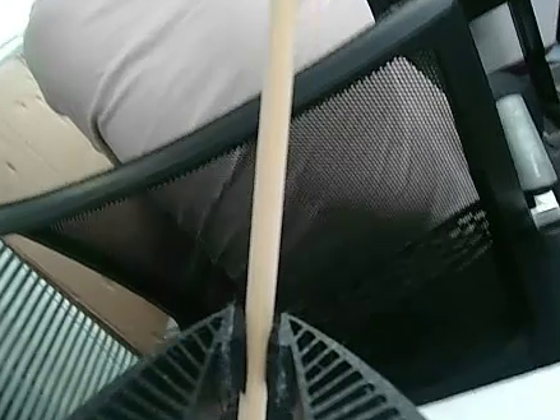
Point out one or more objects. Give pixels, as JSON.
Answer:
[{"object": "black mesh chair", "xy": [410, 166]}]

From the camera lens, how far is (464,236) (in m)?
0.601

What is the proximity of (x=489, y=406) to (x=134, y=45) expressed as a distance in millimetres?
489

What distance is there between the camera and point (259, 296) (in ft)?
0.442

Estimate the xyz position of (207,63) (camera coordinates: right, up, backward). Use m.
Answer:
(-0.076, 0.152, -0.605)

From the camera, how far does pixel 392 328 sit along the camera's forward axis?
654 mm

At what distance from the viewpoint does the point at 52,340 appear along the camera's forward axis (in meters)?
1.039

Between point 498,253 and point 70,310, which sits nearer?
point 498,253

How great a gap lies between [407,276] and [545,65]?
3.807 feet

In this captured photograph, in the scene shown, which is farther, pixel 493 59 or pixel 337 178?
pixel 493 59

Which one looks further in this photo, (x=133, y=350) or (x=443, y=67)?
(x=133, y=350)

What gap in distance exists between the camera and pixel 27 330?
1.003m

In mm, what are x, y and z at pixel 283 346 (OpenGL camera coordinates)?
(1, -29, -120)

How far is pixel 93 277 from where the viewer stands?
111.0cm

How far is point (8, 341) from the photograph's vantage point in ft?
3.155

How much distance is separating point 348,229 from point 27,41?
0.442 meters

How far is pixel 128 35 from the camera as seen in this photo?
2.020 ft

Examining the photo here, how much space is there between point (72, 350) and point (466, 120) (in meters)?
0.866
